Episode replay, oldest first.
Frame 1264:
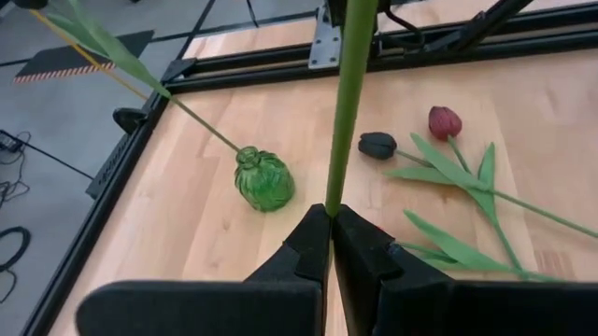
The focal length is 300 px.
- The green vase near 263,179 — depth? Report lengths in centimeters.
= 35.3
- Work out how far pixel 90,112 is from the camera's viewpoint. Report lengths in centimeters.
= 231.1
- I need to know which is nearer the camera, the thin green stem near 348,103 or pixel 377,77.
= thin green stem near 348,103
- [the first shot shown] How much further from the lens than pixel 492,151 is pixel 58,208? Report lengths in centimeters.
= 144.7
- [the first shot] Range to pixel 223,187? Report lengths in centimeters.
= 42.9
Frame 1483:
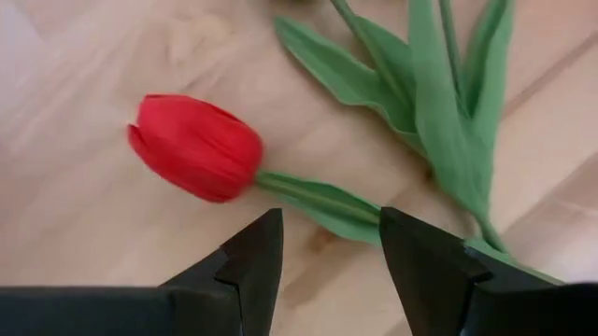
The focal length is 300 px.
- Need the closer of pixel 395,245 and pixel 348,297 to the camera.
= pixel 395,245
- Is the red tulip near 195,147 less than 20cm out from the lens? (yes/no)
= Yes.
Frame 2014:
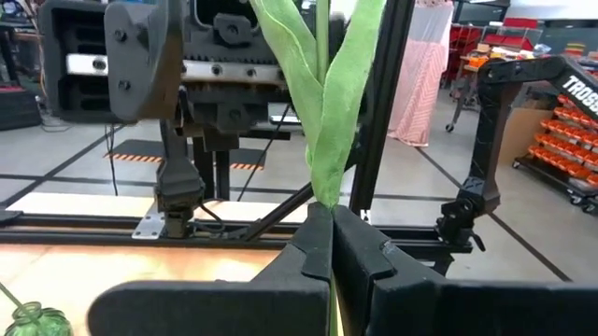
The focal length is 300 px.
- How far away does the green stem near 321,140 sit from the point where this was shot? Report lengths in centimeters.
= 11.1
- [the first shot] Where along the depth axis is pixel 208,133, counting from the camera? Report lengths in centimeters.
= 49.9
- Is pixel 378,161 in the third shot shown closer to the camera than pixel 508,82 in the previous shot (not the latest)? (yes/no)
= No.
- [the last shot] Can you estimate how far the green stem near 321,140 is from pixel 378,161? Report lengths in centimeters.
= 48.0
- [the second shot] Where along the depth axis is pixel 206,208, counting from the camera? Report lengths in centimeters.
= 13.5
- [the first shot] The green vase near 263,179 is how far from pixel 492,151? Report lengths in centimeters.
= 26.7
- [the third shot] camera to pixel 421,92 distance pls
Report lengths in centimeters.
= 374.6
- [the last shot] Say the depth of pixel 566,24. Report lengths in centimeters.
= 431.2
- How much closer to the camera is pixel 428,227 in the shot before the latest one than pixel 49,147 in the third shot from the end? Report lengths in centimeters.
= 209.2
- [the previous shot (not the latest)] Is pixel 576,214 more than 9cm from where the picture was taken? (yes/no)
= Yes.
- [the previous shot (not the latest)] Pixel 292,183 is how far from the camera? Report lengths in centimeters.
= 13.4
